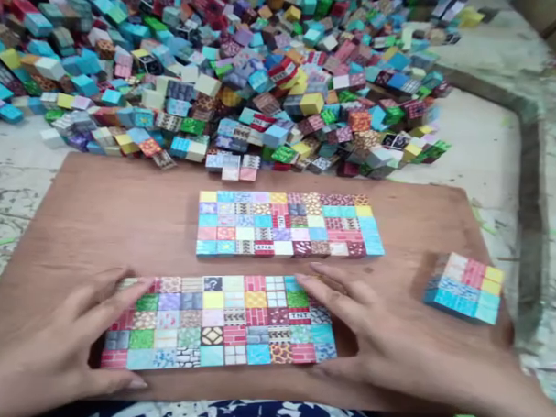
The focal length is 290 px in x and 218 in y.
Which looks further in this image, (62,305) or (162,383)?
(162,383)

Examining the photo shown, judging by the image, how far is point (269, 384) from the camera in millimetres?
242

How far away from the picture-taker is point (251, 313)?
0.260m

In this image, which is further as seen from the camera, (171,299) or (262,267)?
(262,267)

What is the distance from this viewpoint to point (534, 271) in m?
0.360

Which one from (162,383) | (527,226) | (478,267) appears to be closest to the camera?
(162,383)

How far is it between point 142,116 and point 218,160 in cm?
10.1

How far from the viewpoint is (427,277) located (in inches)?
13.63

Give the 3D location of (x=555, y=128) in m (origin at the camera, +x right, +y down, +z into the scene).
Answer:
(0.472, -0.179, 0.597)

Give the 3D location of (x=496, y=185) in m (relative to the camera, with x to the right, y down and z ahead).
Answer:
(0.310, -0.042, 0.476)

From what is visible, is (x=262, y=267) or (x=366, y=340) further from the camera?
(x=262, y=267)

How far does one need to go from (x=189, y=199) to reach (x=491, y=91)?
590mm

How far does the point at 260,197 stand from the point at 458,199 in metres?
0.273

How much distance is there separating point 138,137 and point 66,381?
0.999 feet

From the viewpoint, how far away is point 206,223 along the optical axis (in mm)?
307

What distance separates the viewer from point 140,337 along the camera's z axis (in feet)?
0.740

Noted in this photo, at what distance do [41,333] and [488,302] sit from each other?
0.406 metres

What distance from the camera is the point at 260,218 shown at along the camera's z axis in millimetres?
324

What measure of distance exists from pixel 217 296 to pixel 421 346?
16.7 cm

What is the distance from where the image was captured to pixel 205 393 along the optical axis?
0.744ft

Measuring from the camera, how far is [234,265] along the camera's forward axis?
30.4 cm

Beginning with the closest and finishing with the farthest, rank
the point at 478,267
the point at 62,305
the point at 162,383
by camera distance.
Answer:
the point at 62,305 → the point at 162,383 → the point at 478,267

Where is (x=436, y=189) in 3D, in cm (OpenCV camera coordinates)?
(21.1, -3.3, 43.7)
